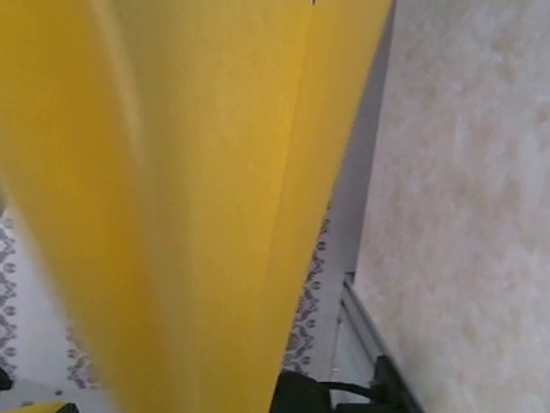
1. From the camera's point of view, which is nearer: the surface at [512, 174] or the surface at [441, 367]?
surface at [512, 174]
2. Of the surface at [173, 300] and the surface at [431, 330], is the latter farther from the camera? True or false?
true
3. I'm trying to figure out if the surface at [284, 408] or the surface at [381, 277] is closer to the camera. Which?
surface at [284, 408]
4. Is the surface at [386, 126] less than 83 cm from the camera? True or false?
true
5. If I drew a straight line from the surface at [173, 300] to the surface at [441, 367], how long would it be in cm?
42.0
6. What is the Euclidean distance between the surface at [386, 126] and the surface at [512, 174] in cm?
30.6
